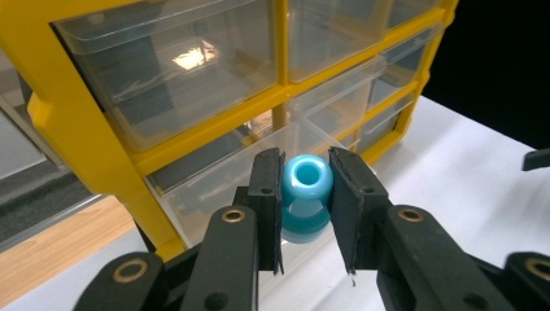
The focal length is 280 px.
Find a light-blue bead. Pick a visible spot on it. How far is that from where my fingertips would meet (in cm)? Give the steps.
Where the fingertips would meet: at (300, 171), depth ≈ 11.2 cm
Light-blue bead: at (308, 179), depth ≈ 9.8 cm
Ahead = object depth - fingertip depth = 9.8 - 11.2 = -1.4 cm
Right of the fingertips ≈ 0.1 cm
Down from the fingertips ≈ 0.2 cm
Total distance = √(ahead² + right² + down²) = √((-1.4)² + 0.1² + 0.2²) = 1.4 cm
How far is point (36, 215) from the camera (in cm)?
112.1
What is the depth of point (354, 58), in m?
0.25
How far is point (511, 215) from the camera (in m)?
0.37
